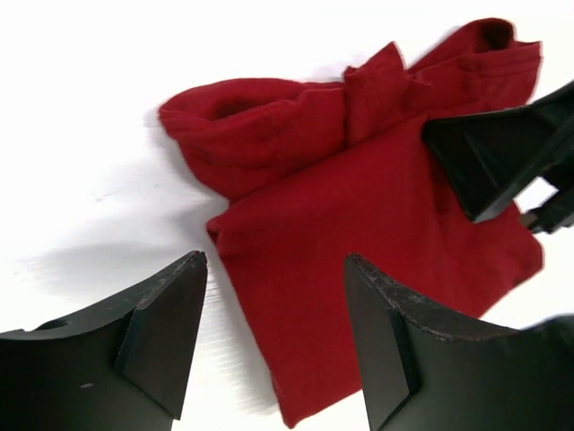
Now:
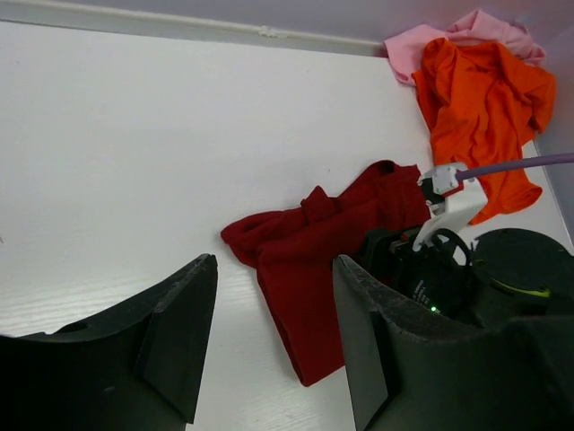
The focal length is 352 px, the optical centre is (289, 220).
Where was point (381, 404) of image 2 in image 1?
on the gripper
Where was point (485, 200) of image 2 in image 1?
moved
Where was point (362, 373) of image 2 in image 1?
on the gripper
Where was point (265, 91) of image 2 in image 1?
out of view
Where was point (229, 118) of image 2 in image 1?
out of view
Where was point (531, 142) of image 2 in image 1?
out of view
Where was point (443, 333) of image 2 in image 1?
on the gripper
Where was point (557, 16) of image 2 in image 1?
out of view
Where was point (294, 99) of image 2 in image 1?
out of view
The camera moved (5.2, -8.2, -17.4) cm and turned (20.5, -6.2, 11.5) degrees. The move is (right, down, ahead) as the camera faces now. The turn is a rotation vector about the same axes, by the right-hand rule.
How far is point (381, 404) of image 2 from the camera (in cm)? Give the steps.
In image 1: it moves with the camera, so can't triangulate
Depth ≈ 7.5 cm
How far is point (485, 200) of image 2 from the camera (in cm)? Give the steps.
In image 1: it moved, so can't triangulate
Depth ≈ 30.5 cm
